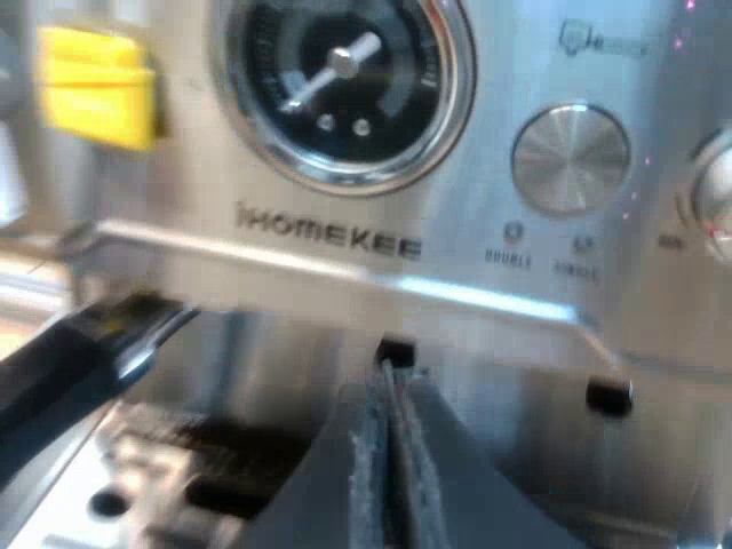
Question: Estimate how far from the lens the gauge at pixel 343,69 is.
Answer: 13.3 cm.

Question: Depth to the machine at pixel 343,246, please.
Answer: 15.4 cm.

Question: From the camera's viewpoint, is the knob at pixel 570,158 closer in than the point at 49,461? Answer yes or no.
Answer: Yes.

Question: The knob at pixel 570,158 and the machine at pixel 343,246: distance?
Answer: 5.1 cm.

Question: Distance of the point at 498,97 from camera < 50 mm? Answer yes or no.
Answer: No.

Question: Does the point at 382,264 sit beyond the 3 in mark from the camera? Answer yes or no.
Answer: Yes.

